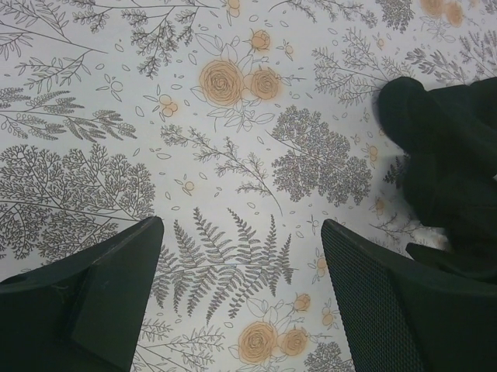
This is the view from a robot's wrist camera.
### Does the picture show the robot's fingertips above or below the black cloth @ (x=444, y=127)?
below

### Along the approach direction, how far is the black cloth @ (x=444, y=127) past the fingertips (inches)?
6.1 inches

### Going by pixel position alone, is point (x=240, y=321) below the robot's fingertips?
yes

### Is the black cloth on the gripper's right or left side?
right

